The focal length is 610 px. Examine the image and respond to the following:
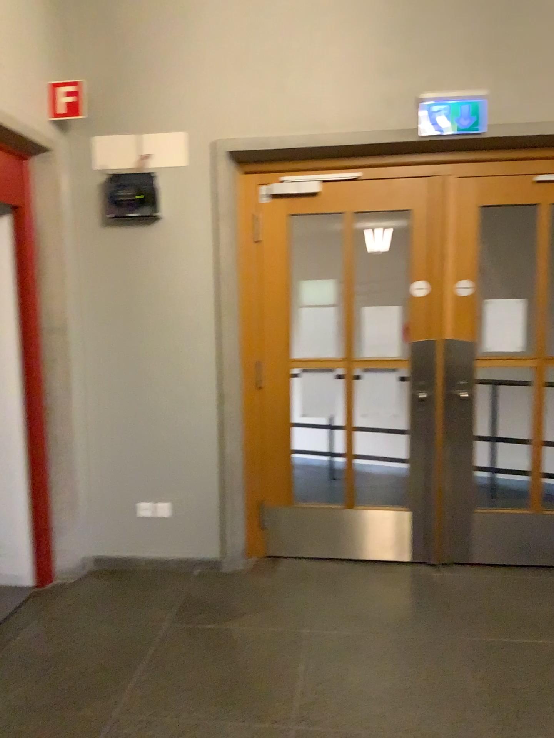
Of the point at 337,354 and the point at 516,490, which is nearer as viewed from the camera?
the point at 337,354

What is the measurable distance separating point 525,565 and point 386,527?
83 cm

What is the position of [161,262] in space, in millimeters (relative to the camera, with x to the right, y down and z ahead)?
(-654, -565, 3521)

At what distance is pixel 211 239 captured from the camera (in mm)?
3465

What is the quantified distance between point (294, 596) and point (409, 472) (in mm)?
990

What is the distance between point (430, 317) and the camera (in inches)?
138

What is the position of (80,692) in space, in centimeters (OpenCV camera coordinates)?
(-78, 133, 247)

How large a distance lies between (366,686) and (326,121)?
275 centimetres

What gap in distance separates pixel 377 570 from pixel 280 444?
923mm

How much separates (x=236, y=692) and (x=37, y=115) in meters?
2.91

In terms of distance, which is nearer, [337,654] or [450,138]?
[337,654]

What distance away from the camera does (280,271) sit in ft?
11.8

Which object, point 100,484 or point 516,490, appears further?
point 516,490

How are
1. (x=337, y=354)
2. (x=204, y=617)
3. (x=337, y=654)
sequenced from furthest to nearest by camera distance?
(x=337, y=354)
(x=204, y=617)
(x=337, y=654)

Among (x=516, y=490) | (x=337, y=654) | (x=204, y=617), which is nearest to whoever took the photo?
(x=337, y=654)

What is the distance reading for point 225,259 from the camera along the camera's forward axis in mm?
3521

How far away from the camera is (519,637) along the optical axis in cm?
282

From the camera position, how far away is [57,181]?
3494mm

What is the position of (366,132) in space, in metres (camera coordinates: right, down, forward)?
(0.49, -1.23, 3.31)

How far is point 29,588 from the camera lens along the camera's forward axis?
11.3 ft

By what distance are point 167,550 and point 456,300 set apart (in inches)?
88.5

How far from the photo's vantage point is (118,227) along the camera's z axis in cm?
352

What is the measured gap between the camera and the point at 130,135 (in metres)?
3.48
